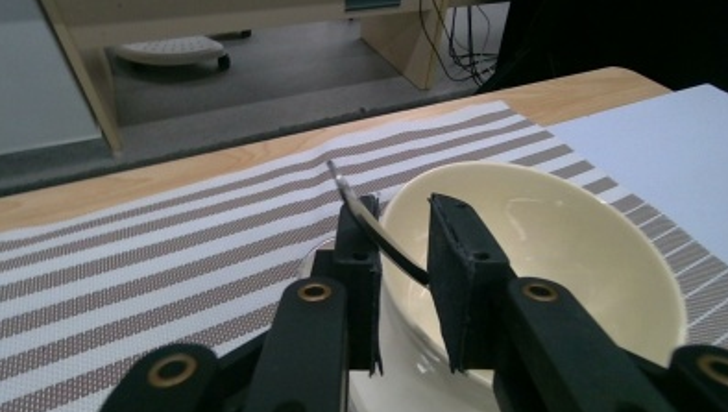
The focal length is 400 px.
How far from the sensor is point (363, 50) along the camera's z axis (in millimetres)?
1889

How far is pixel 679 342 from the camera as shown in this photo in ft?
0.430

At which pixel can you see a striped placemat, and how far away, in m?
(154,254), 0.233 m

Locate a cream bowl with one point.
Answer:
(560,242)

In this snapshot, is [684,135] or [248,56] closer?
[684,135]

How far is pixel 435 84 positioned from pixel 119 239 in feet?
5.314

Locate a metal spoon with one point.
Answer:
(390, 242)

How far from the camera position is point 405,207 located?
0.611 ft

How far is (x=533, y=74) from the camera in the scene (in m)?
1.422

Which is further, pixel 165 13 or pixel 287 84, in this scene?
pixel 287 84

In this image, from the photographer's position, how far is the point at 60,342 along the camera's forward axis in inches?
7.52

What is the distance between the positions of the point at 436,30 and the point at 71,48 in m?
1.179

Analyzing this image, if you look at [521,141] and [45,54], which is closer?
[521,141]

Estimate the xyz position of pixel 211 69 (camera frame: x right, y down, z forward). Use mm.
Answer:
(-628, -563, 1641)

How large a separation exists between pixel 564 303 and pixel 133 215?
26.6cm

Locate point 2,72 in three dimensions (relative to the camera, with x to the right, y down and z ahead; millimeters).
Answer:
(-870, -321, 954)

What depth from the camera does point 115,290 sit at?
0.701ft

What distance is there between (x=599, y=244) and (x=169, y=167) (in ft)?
0.988

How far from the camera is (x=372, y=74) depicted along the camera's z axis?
5.672ft

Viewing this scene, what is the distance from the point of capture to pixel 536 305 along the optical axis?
0.219ft
